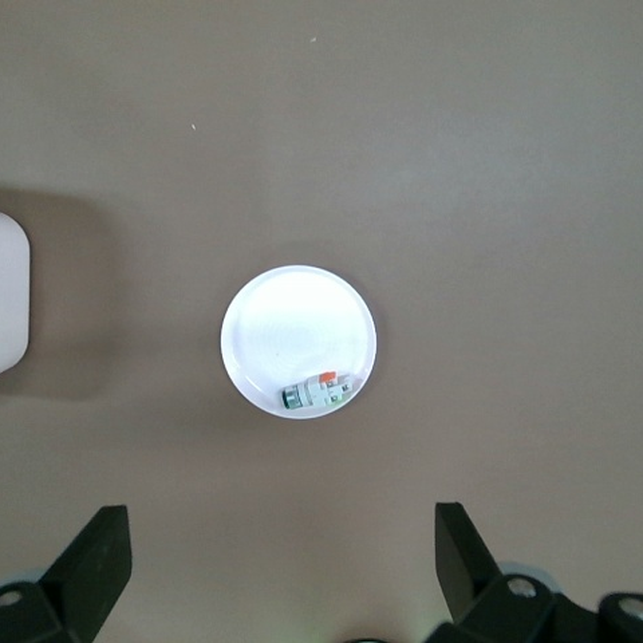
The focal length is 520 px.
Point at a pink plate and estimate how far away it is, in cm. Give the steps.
Location: (287, 328)
Edge pixels: (221, 342), (377, 342)
Span in the image = 377 - 221 = 156 px
True span ≈ 18.4 cm
Depth = focal length · true span / span in the image = 520 · 18.4 / 156 = 61.3 cm
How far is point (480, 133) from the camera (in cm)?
58.3
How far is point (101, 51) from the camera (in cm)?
59.0
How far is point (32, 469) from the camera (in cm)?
67.4
